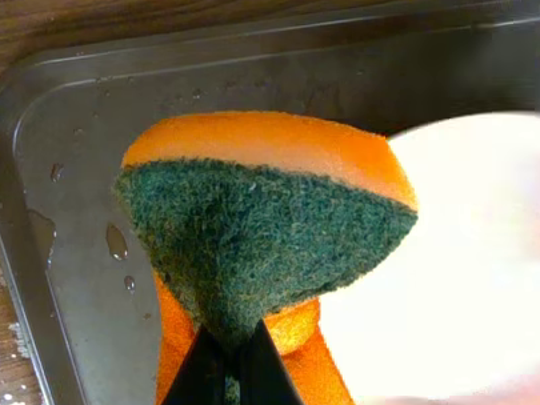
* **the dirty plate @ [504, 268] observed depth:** 0.234 meters.
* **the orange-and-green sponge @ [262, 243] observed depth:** 0.077 meters.
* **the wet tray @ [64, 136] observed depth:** 0.200 meters.
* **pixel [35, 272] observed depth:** 0.216 meters.
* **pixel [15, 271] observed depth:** 0.209 meters.
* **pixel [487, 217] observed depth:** 0.222 meters.
